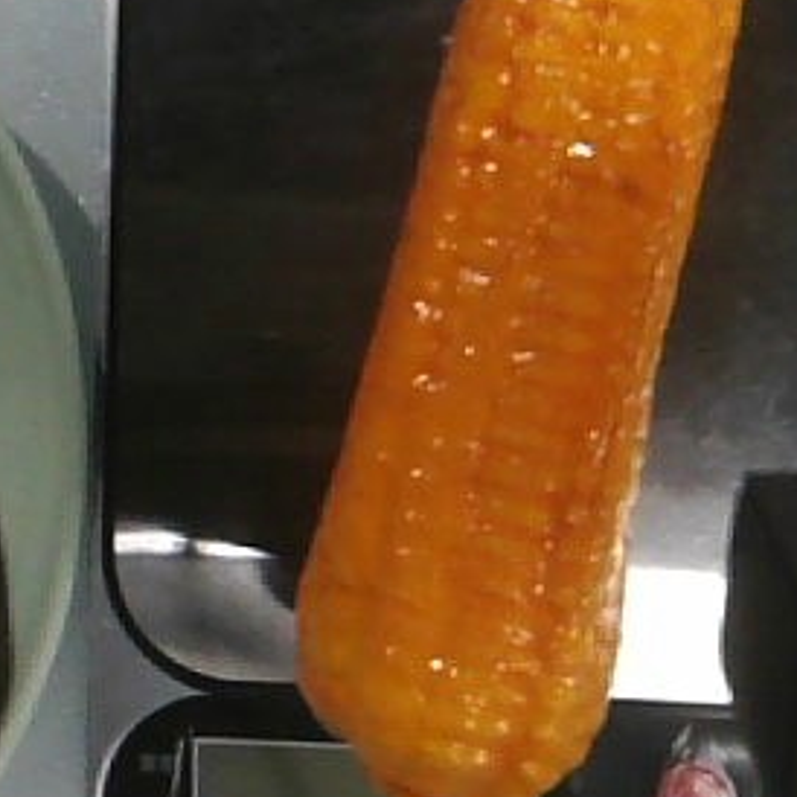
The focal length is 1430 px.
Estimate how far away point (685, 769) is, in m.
0.219
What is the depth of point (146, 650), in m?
0.213
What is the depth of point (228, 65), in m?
0.216
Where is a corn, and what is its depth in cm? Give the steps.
Position in the image: (461, 600)
Opposite edges: (395, 265), (666, 318)
Span in the image = sqrt((666 - 395)^2 + (318 - 265)^2) = 276 px
Real span ≈ 3.4 cm
Depth = focal length * real span / span in the image = 1430 * 3.4 / 276 = 17.6 cm
